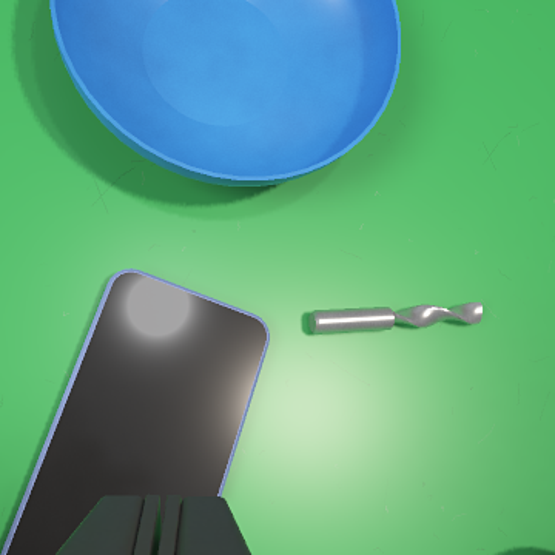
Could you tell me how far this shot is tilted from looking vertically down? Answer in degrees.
21
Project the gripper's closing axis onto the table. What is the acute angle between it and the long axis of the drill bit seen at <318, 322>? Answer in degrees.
6
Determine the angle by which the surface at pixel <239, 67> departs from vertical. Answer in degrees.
90
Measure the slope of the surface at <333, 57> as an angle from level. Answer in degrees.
29
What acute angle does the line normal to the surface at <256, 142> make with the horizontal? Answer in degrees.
66
